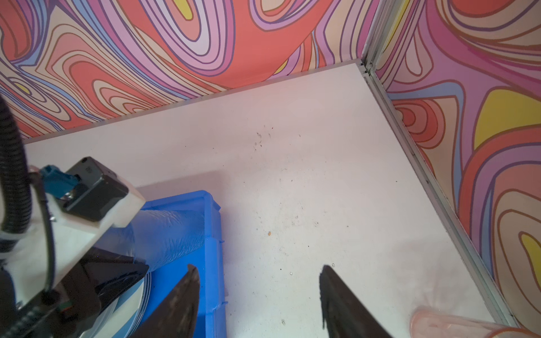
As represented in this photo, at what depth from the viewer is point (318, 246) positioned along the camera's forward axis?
0.358 meters

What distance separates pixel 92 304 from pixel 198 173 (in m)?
0.333

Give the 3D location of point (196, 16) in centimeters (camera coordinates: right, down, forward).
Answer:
(-14.2, -31.9, 42.4)

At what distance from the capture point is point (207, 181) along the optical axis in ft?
1.471

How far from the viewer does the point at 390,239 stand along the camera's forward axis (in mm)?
345

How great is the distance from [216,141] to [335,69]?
381mm

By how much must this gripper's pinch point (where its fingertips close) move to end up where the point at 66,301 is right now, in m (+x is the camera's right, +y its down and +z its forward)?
(-0.131, 0.035, 0.034)

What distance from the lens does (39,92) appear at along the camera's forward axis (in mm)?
515

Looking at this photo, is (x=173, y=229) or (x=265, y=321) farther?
(x=265, y=321)

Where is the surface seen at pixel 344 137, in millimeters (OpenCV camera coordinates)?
(198, -66, 443)

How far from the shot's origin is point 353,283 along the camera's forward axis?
32.6cm

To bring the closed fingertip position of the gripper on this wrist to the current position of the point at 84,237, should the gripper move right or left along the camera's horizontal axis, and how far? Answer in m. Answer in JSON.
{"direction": "left", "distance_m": 0.121}

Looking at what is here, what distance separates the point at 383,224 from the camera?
35.6cm

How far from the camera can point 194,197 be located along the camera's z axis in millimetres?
330

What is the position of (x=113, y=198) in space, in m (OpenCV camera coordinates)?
(-0.108, 0.021, 0.140)

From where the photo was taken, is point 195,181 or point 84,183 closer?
point 84,183

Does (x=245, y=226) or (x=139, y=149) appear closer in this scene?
(x=245, y=226)

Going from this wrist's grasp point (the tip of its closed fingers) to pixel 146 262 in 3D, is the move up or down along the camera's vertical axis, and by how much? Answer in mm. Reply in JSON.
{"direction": "down", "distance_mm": 56}

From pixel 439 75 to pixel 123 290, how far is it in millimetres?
596

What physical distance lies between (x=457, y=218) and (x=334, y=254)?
0.892 feet

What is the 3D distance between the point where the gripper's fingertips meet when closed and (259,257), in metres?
0.293

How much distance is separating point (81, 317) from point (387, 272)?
0.402m

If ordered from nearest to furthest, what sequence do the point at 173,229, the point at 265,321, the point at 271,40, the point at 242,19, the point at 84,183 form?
the point at 84,183
the point at 173,229
the point at 265,321
the point at 242,19
the point at 271,40

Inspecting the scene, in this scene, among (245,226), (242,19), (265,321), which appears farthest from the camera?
(242,19)

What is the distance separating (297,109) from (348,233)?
0.300 metres

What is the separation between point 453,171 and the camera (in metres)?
0.374

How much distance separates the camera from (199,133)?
1.679 ft
